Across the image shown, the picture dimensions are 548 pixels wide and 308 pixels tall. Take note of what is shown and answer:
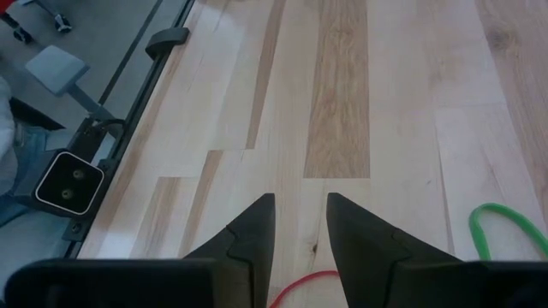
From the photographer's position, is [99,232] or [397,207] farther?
[99,232]

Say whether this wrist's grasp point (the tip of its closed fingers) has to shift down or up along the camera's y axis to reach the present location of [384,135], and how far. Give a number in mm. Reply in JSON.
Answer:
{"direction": "up", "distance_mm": 33}

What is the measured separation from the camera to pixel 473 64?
0.675 feet

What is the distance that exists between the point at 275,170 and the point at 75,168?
16.8cm

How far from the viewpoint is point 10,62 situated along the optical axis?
2604 mm

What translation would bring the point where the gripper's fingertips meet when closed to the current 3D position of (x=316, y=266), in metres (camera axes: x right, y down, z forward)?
(0.014, 0.049, 0.060)

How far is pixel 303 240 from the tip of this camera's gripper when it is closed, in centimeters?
8.0

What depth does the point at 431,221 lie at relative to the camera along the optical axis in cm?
16.3

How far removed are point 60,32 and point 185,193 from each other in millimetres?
3363

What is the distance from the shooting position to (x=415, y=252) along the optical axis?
6.1 centimetres

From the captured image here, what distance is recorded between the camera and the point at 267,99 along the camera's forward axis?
25.3 cm

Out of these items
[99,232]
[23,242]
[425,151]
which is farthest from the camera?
[23,242]

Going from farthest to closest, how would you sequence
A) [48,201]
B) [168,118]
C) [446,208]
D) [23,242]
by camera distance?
[23,242], [168,118], [48,201], [446,208]

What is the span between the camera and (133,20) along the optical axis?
7.569ft

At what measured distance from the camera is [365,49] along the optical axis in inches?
9.72

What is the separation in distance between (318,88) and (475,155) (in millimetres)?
126

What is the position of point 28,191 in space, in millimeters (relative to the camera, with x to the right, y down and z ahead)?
(-183, 26, 203)

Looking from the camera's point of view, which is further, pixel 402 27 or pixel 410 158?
pixel 402 27

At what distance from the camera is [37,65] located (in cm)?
64.3

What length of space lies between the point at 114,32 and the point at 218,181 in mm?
2662

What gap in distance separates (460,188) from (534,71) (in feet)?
0.344

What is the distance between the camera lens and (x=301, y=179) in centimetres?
20.2

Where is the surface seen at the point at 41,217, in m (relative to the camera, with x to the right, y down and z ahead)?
(-0.478, 0.126, 0.560)

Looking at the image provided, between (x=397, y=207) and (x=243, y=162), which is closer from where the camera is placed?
(x=397, y=207)

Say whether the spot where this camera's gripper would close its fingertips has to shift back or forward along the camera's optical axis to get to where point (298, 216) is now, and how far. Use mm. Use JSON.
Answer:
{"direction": "forward", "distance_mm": 80}

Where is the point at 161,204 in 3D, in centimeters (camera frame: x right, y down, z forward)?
(-9.5, 4.1, 22.9)

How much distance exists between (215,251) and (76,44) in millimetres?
3065
